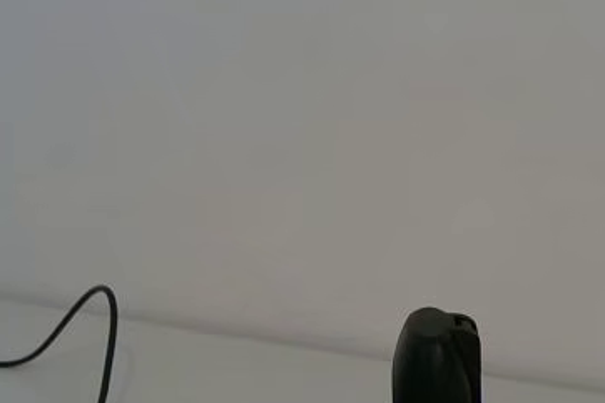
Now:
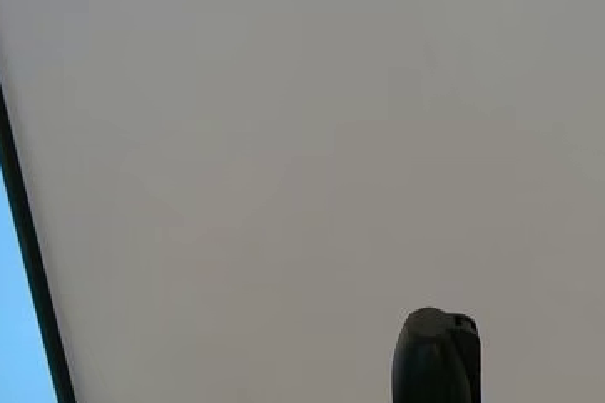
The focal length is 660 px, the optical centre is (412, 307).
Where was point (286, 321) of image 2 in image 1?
[52, 145]
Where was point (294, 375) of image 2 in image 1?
[66, 208]
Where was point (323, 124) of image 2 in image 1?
out of view
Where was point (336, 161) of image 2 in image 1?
out of view
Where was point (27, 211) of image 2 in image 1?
out of view
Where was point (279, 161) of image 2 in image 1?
out of view
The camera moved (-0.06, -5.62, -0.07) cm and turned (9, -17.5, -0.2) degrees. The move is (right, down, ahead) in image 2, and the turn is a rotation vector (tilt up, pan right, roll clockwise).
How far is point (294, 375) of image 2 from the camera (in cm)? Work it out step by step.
Match in image 1: (66, 208)
Lens distortion: small
With the camera's turn undone = (66, 208) rotated by (-9, 17.5, 0.2) degrees = (296, 317)
Shift in y = 317 − 375 = -58 px
Pixels from centre = 317 − 307 = 10 px
Depth = (focal length × move down − pixels from centre × move ahead) / shift = (660 × (-5.62) − 10 × (-0.07)) / (-58) = (-3709.2 − (-0.7)) / (-58) = -3708.5 / (-58) = 63.9 cm
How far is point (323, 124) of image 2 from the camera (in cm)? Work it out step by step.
Match in image 1: out of view, so can't triangulate
Depth by eye ≈ 53.6 cm
